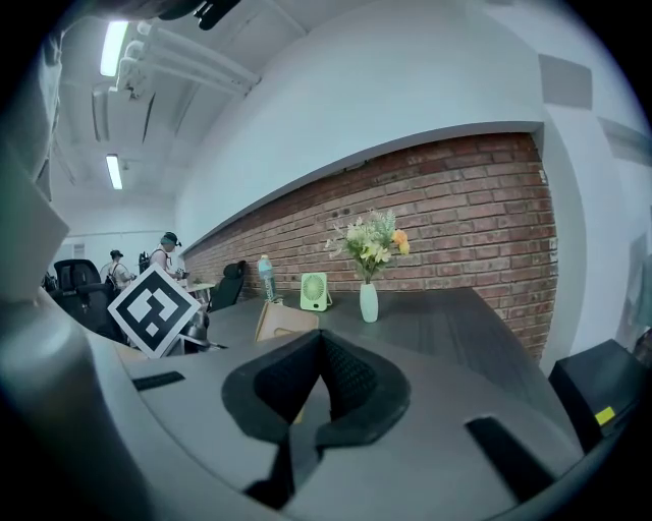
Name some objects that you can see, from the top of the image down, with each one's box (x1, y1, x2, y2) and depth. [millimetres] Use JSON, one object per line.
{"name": "flower bouquet", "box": [326, 211, 410, 322], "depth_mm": 379}
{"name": "clear plastic bottle", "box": [258, 254, 277, 301], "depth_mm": 773}
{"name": "black office chair", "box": [208, 260, 246, 312], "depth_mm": 1205}
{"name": "green square fan", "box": [301, 273, 330, 311], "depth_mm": 646}
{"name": "white flower vase", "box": [360, 283, 378, 323], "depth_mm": 458}

